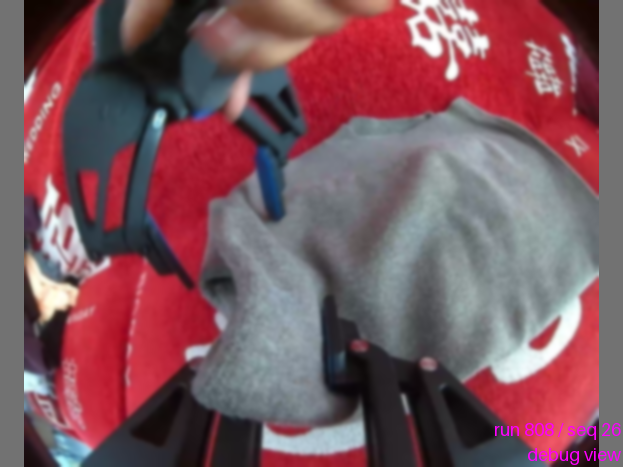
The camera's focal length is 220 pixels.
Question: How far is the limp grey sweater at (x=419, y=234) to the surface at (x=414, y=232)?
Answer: about 0.5 centimetres

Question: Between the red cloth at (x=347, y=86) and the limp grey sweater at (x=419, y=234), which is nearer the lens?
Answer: the limp grey sweater

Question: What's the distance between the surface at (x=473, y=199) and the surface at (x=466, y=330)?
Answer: about 10.7 centimetres

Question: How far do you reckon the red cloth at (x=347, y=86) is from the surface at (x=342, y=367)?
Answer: about 31.4 centimetres

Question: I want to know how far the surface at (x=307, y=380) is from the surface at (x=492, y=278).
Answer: about 13.7 centimetres

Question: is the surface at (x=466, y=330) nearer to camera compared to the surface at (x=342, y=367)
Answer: no

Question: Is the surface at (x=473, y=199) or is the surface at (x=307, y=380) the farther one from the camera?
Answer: the surface at (x=473, y=199)

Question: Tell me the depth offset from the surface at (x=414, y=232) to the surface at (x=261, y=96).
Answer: about -4.1 centimetres

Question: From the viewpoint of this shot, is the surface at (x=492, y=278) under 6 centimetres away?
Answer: no

